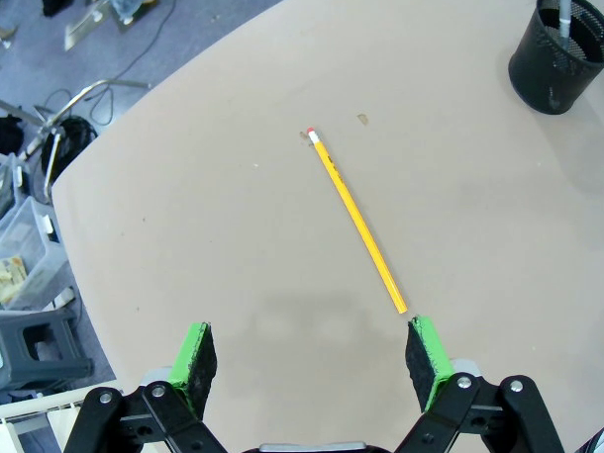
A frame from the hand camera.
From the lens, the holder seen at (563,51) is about 20 cm away.
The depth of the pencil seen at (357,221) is 31 cm.
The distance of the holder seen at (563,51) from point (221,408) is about 43 cm.
